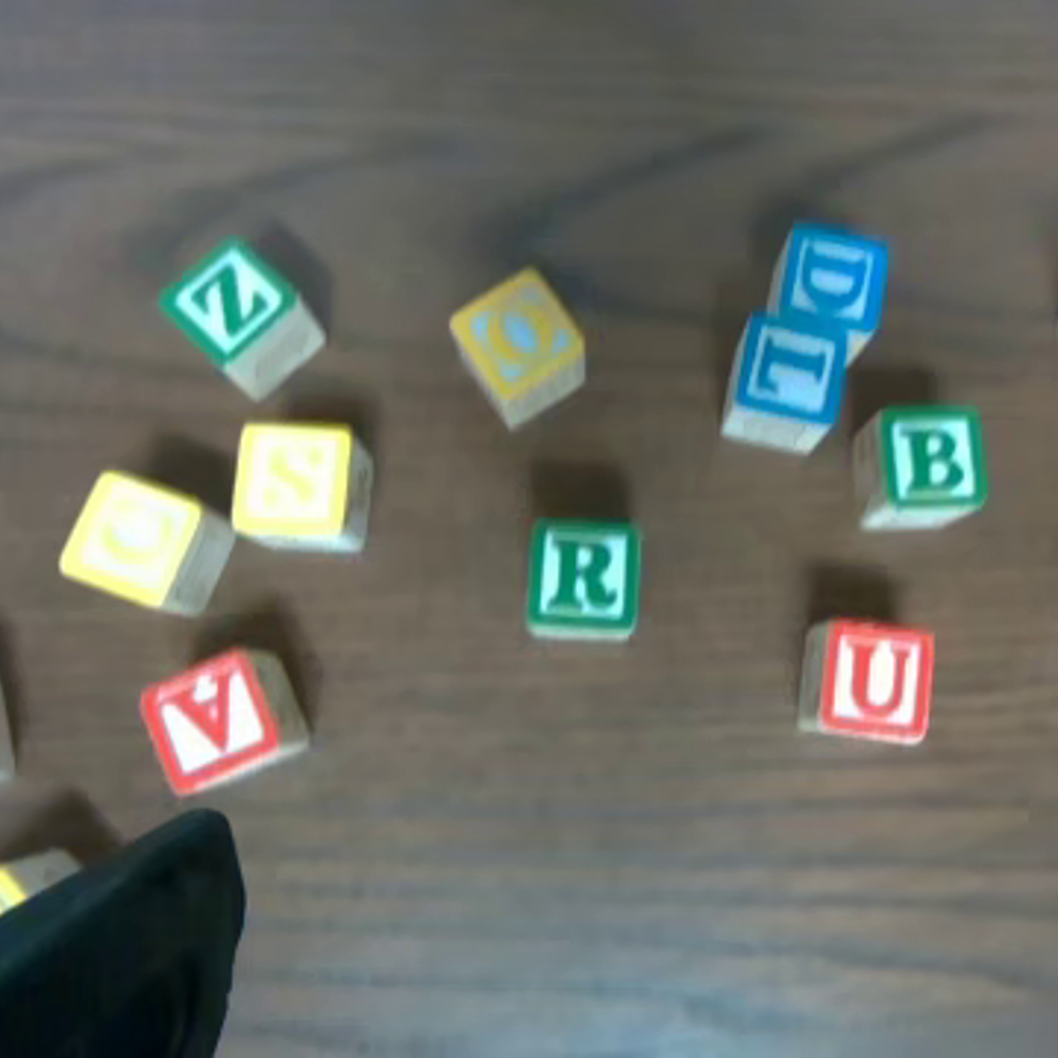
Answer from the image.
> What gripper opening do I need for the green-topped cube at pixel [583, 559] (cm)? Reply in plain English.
The green-topped cube at pixel [583, 559] is roughly 2.8cm across.
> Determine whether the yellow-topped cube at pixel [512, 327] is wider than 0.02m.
yep
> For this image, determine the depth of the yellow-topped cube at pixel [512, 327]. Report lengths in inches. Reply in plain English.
The yellow-topped cube at pixel [512, 327] sits 10.8in from the camera.
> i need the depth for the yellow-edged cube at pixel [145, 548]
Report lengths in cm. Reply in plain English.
The camera is separated from the yellow-edged cube at pixel [145, 548] by 25.6cm.
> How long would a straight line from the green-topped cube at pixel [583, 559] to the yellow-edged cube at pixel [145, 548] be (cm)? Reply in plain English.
The distance separating the green-topped cube at pixel [583, 559] and the yellow-edged cube at pixel [145, 548] is roughly 11.8cm.
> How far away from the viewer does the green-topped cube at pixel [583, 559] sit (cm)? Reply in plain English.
The depth of the green-topped cube at pixel [583, 559] is 26.4cm.
